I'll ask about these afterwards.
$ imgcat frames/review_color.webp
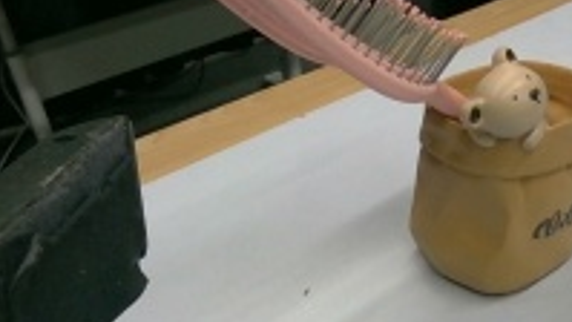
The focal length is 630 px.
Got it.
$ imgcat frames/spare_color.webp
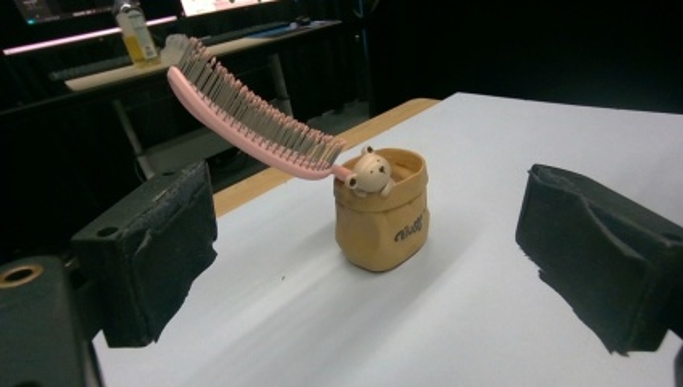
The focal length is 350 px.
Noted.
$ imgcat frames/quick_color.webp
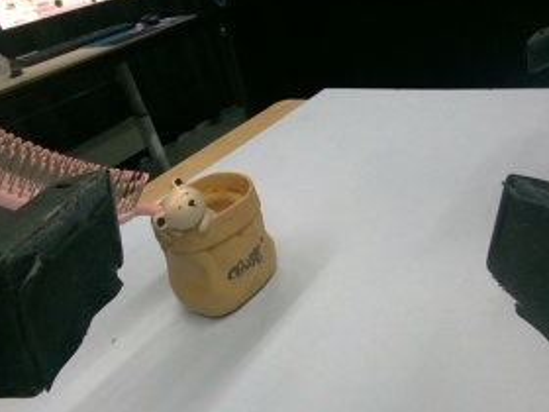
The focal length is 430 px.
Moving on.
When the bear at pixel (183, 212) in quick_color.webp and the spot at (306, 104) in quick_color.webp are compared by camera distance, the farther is the spot at (306, 104) in quick_color.webp.
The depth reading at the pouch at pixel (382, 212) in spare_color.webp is 10.4 inches.
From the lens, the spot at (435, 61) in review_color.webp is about 8.3 inches away.
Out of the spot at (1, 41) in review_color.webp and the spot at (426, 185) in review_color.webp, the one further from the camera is the spot at (1, 41) in review_color.webp.
